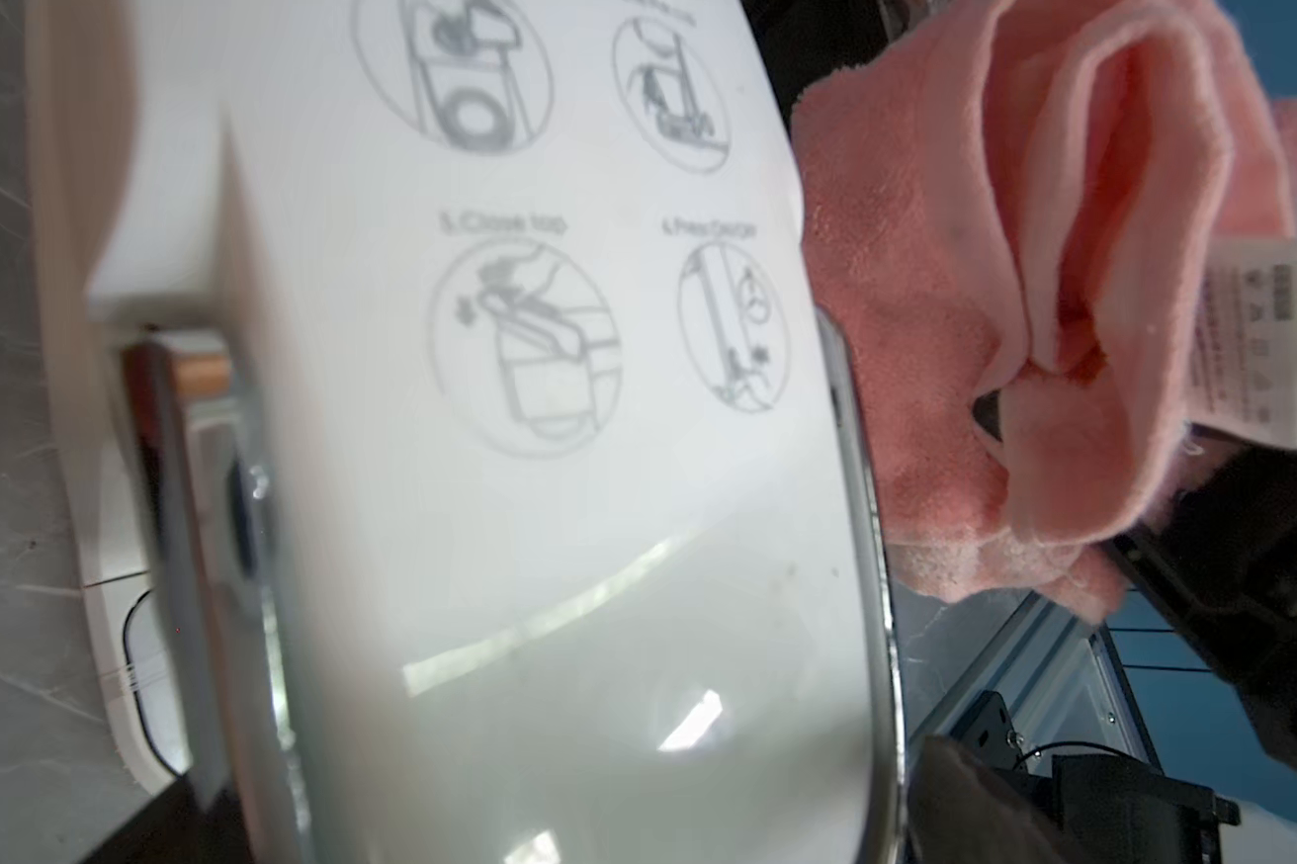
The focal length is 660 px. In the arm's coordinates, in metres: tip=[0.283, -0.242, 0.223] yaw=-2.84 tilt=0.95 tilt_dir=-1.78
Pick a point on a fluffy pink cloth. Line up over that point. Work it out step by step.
Fluffy pink cloth: at (1027, 168)
Spot straight below the gripper: (283, 689)
Offset right in the picture ≈ 0.076 m
Offset up in the picture ≈ 0.101 m
Picture right, in the arm's axes = (cos(yaw), sin(yaw)) = (cos(-2.84), sin(-2.84)) = (-0.955, -0.297)
Picture up, in the arm's axes = (-sin(yaw), cos(yaw)) = (0.297, -0.955)
Move = offset right × picture right + offset up × picture up = 0.076 × (-0.955, -0.297) + 0.101 × (0.297, -0.955) = (-0.043, -0.119) m
New position = tip + move = (0.283, -0.242) + (-0.043, -0.119) = (0.240, -0.361) m
Length of the move = √((-0.043)² + (-0.119)²) = 0.127 m
Lined up to begin with (within 0.02 m)? 0.127 ≥ 0.02, so no
